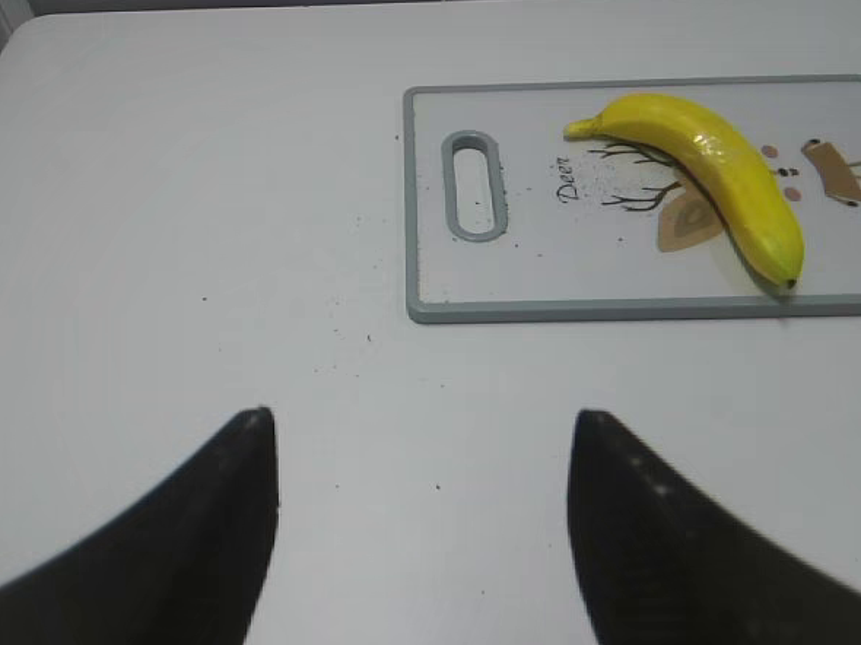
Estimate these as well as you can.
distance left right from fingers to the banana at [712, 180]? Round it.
My estimate is 0.19 m to the right.
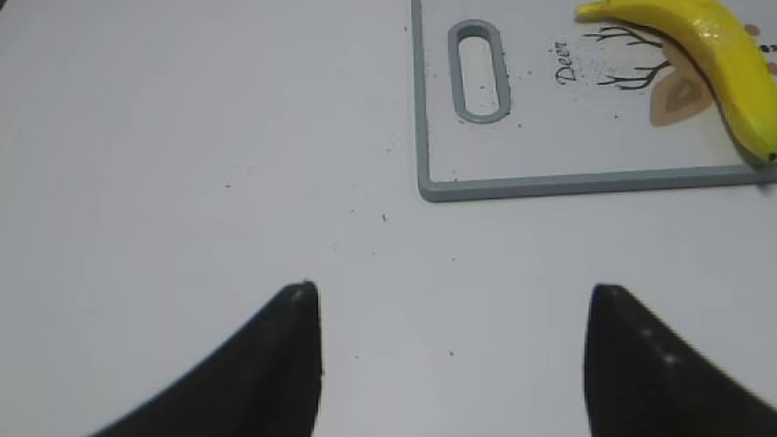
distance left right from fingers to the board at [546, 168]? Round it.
My estimate is 0.06 m to the right.
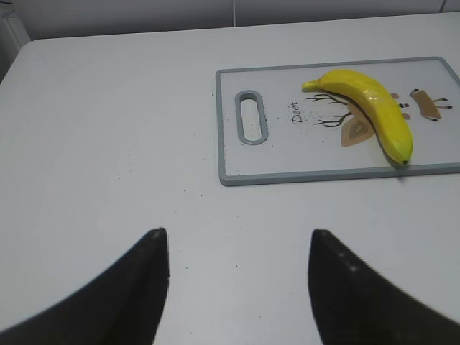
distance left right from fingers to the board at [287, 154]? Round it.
My estimate is 0.07 m to the right.
